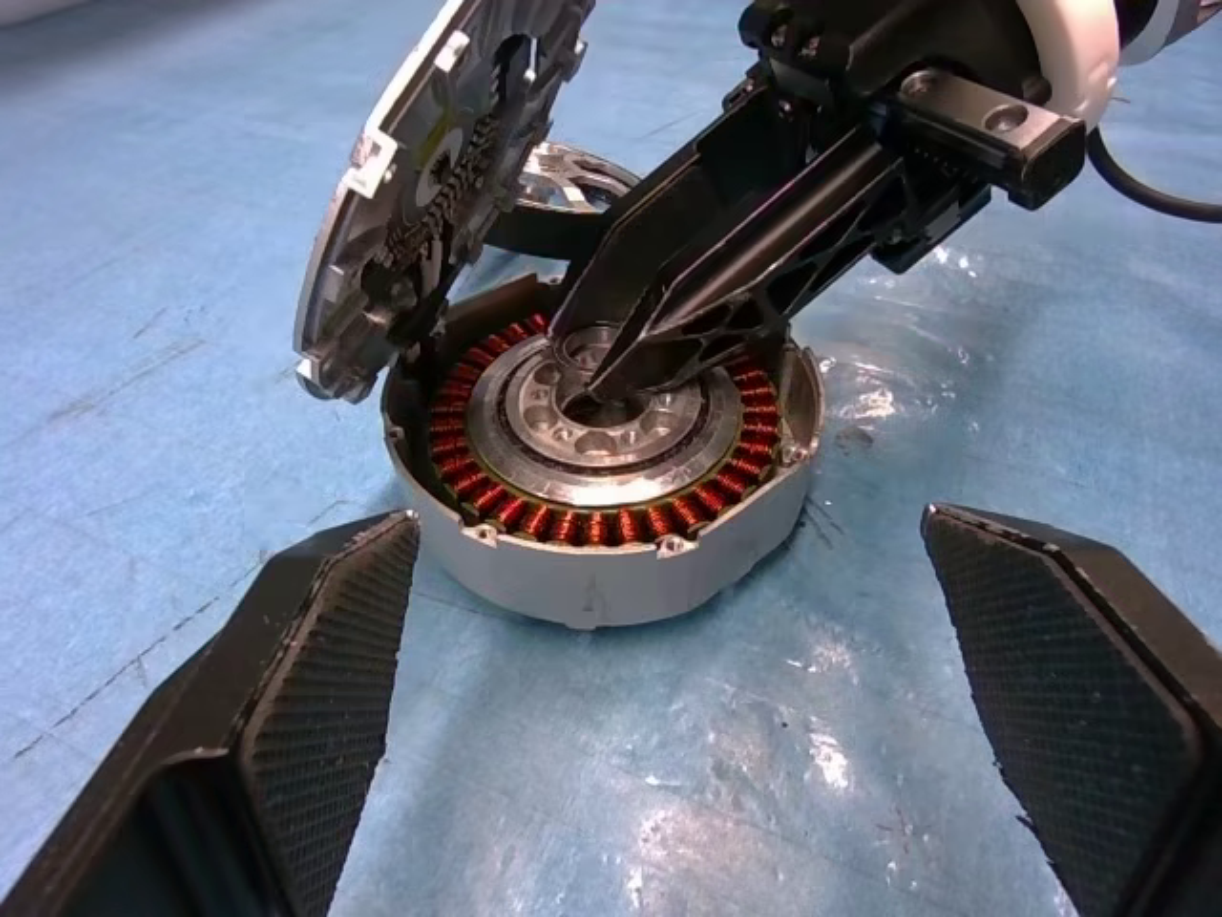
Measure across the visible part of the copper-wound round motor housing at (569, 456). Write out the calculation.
Actual span ≈ 8.8 cm
Endpoints: (383, 411), (798, 512)
Span in pixels = √((798 - 383)² + (512 - 411)²) = 427 px
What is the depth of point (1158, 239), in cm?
26.3
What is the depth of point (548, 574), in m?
0.135
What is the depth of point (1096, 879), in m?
0.070
